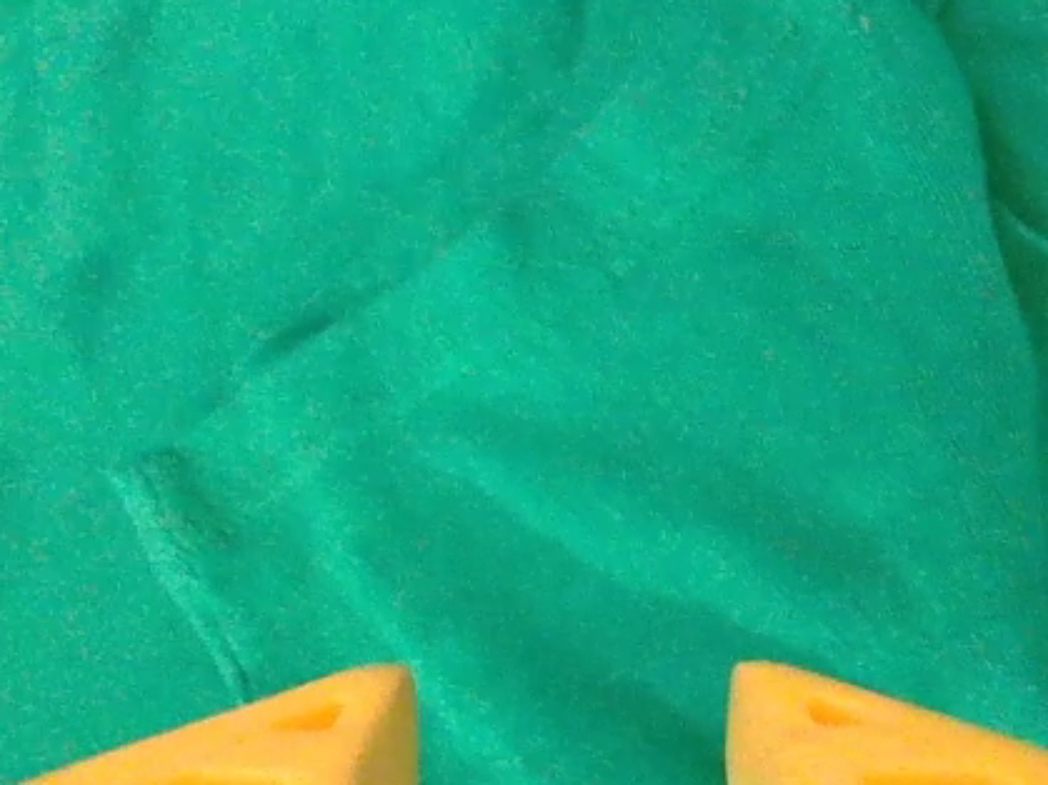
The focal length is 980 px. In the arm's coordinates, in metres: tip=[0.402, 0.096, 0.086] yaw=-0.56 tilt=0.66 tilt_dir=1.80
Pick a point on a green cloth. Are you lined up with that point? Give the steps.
Green cloth: at (508, 253)
Spot straight below the gripper: (769, 570)
Error right in the picture ≈ -0.046 m
Error up in the picture ≈ 0.050 m
Picture right, in the arm's axes = (cos(yaw), sin(yaw)) = (cos(-0.56), sin(-0.56)) = (0.847, -0.531)
Picture up, in the arm's axes = (-sin(yaw), cos(yaw)) = (0.531, 0.847)
Move = error right · picture right + error up · picture up = -0.046 · (0.847, -0.531) + 0.050 · (0.531, 0.847) = (-0.012, 0.067) m
New position = tip + move = (0.402, 0.096) + (-0.012, 0.067) = (0.390, 0.163) m
Distance to move = √((-0.012)² + 0.067²) = 0.068 m
Lined up (within 0.02 m)? 0.068 ≥ 0.02, so no
